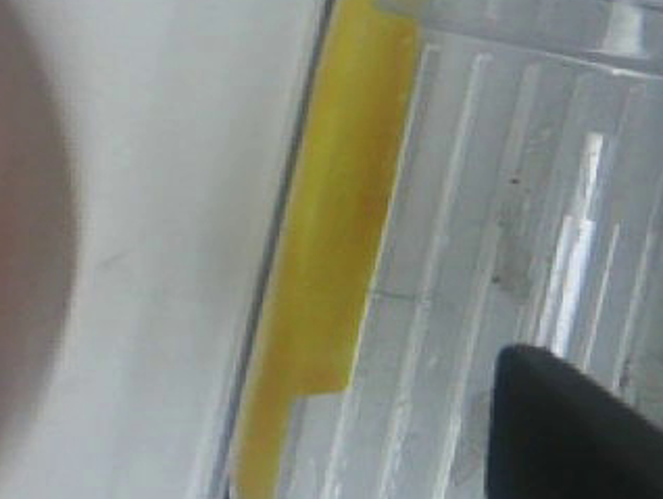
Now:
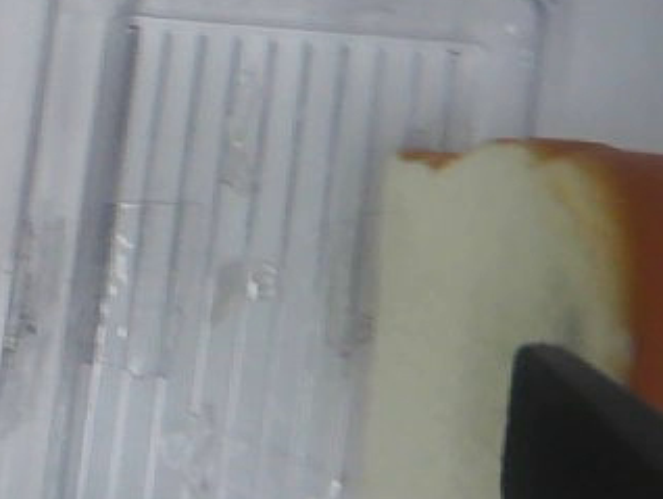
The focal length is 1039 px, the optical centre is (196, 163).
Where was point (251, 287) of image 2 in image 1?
hidden
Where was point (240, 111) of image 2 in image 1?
[527, 180]
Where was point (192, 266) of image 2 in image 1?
[433, 392]
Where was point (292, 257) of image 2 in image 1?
hidden
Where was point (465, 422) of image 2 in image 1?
out of view
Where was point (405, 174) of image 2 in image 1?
out of view
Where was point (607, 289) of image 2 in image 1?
out of view
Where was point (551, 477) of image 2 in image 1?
on the gripper
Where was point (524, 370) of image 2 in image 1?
on the gripper
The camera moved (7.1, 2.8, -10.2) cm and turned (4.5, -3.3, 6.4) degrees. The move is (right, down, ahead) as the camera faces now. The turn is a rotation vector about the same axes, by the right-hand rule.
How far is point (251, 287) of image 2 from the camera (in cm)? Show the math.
In image 1: hidden, so can't triangulate
Depth ≈ 31.6 cm
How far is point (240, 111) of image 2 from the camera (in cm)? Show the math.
In image 1: (527, 180)
Lens distortion: small
Corrected for the turn = (527, 180) rotated by (-4.5, 3.3, -6.4) degrees = (600, 222)
Shift in x = 600 - 240 = 360 px
Pixels from centre = 600 - 196 = 404 px
Depth = (focal length × move right - pixels from centre × move ahead) / shift = (1039 × 7.1 - 404 × (-10.2)) / 360 = (7376.9 - (-4120.8)) / 360 = 11497.7 / 360 = 31.9 cm
